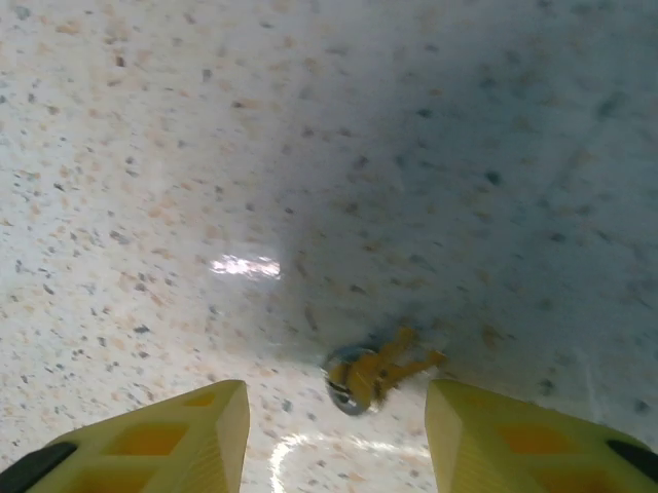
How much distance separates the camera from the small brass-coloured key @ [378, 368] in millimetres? 96
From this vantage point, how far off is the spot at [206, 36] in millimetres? 83
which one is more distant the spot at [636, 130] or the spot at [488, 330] spot at [488, 330]
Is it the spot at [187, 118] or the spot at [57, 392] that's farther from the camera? spot at [57, 392]
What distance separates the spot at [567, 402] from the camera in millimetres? 88
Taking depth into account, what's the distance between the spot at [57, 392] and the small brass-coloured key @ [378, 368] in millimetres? 120
